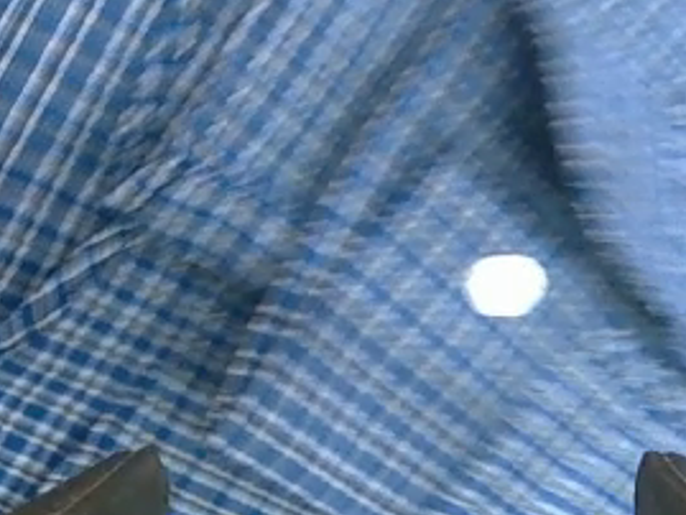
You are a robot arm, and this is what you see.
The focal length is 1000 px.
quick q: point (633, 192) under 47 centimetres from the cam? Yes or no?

Yes.

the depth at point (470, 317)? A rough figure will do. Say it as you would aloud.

Twenty-three centimetres.

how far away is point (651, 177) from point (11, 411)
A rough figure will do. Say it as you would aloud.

Fifteen centimetres.

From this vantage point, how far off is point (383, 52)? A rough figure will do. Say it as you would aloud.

Twenty-one centimetres.

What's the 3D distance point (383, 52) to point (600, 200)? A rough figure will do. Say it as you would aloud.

Six centimetres.

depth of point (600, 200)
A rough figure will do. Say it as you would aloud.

Twenty-three centimetres.

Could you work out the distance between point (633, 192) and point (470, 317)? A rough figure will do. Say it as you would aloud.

Five centimetres.

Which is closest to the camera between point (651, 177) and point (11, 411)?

Point (11, 411).

